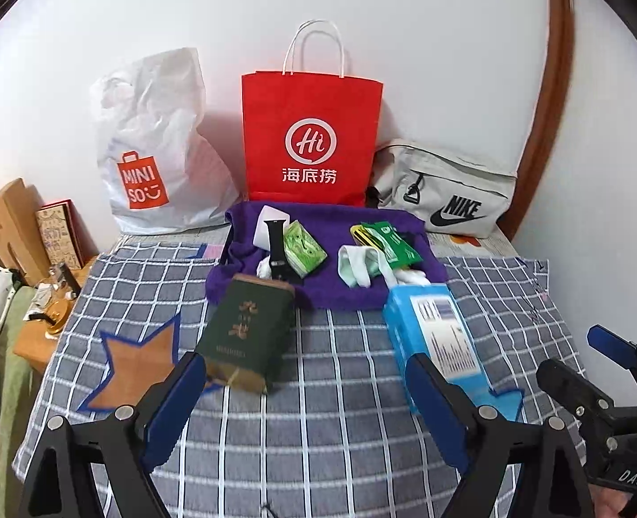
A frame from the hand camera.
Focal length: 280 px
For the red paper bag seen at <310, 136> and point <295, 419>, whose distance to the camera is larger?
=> The red paper bag seen at <310, 136>.
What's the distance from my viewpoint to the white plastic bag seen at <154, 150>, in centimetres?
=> 32.7 cm.
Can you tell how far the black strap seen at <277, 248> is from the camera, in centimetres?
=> 38.5 cm.
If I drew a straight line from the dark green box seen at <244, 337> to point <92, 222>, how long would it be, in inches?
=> 27.2 in.
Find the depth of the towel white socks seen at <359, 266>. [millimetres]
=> 377 mm.
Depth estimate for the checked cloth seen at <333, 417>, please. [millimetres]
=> 259 mm.
